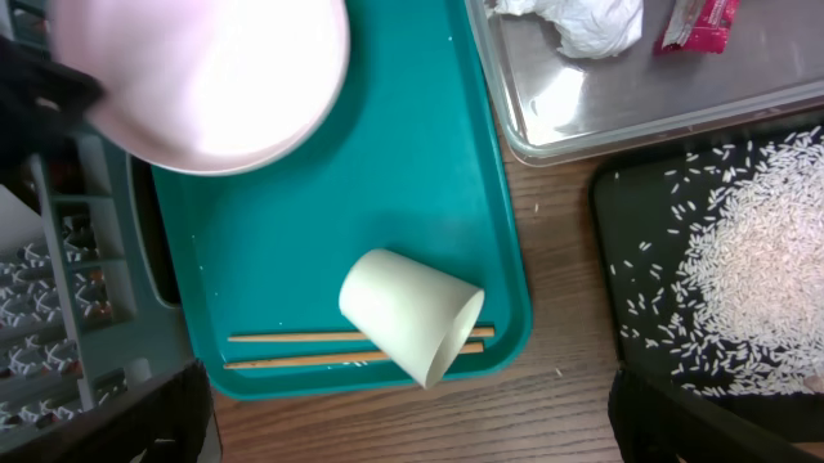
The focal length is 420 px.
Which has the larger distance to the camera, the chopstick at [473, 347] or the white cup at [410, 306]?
The chopstick is more distant.

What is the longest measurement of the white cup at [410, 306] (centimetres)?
Roughly 9.8 centimeters.

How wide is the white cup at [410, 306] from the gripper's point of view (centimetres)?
It measures about 6.6 centimeters.

